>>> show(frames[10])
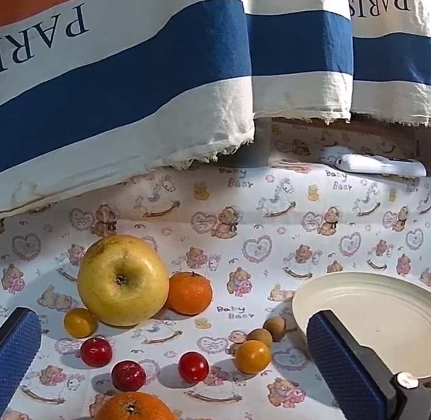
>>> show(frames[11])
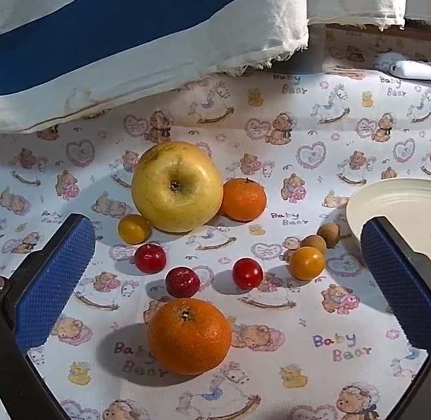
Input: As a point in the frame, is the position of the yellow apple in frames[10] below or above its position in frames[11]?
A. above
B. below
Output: B
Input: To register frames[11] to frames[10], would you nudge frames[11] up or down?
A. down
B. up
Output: A
